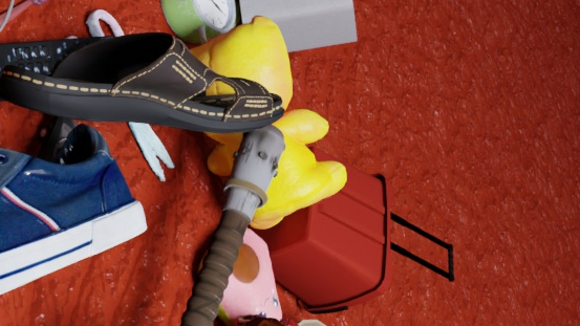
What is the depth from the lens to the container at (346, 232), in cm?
102.2
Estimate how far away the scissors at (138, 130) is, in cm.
89.5
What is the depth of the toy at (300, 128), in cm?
92.2
